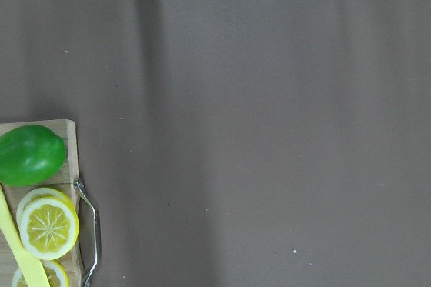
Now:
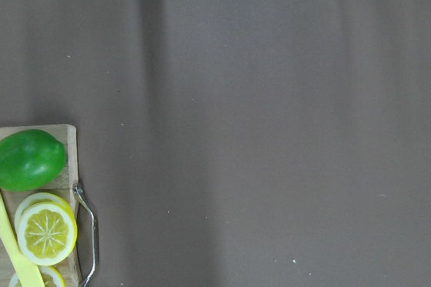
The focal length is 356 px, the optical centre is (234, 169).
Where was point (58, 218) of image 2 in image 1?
[60, 212]
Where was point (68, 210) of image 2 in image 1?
[69, 204]
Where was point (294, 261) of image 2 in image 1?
[294, 251]
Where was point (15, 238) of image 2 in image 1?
[18, 233]
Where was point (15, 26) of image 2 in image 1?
[12, 22]
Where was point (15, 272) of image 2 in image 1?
[18, 267]
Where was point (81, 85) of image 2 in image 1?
[80, 79]
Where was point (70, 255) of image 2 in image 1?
[72, 249]
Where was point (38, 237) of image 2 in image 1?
[41, 232]
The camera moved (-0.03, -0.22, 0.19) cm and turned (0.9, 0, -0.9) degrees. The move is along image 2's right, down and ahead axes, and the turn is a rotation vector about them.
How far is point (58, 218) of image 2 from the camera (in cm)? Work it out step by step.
In image 1: (60, 212)
Lens distortion: small
Corrected for the turn = (60, 212) rotated by (-0.9, 0, 0.9) degrees = (59, 215)
Shift in y = 215 - 218 = -3 px, too small to triangulate
Estimated depth: about 33.8 cm
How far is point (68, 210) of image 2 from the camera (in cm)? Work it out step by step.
In image 1: (69, 204)
Lens distortion: small
Corrected for the turn = (69, 204) rotated by (-0.9, 0, 0.9) degrees = (68, 207)
Shift in y = 207 - 210 = -3 px, too small to triangulate
Estimated depth: about 34.4 cm
